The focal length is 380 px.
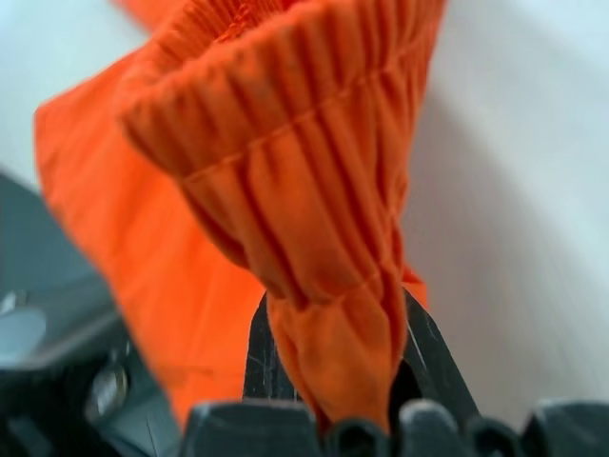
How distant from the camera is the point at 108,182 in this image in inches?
6.83

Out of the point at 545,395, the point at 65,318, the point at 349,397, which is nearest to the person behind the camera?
the point at 349,397

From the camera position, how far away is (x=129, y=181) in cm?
17.2

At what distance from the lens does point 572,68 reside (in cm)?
20.0

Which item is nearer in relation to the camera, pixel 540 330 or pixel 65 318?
pixel 540 330

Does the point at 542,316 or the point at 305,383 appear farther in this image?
the point at 542,316

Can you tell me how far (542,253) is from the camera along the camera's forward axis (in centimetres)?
17.4

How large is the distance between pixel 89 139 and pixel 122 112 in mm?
138

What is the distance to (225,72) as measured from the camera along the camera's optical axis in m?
0.066

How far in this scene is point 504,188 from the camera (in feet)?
0.618

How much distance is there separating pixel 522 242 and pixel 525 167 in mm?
41

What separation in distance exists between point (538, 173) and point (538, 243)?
3.7 centimetres

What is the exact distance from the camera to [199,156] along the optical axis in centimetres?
7.1

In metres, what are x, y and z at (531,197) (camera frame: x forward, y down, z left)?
(0.184, -0.015, -0.114)

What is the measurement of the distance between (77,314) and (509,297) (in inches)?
15.17

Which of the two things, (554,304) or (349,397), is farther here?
(554,304)

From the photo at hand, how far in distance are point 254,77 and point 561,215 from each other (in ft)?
0.575

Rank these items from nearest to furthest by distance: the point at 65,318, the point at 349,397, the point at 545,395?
the point at 349,397 < the point at 545,395 < the point at 65,318

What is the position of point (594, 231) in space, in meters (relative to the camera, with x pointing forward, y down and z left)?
(0.173, 0.002, -0.136)

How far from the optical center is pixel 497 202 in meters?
0.187

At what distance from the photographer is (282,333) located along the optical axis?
0.065 m

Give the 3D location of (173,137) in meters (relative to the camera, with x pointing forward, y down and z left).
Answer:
(0.069, -0.017, 0.023)

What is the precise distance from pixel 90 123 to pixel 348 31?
0.549ft
